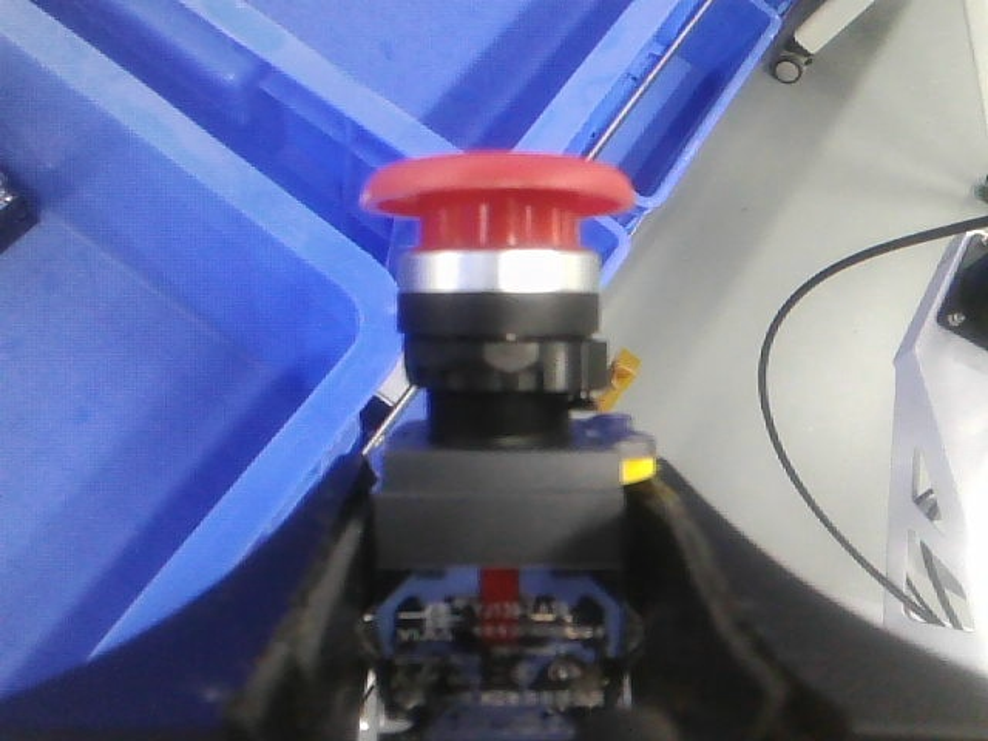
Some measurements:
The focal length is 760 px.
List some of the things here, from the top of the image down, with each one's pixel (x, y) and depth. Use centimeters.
blue plastic bin: [317, 96], 26.9 cm
black object: [17, 215], 36.9 cm
blue plastic bin: [187, 349], 38.3 cm
yellow plastic object: [633, 470], 10.4 cm

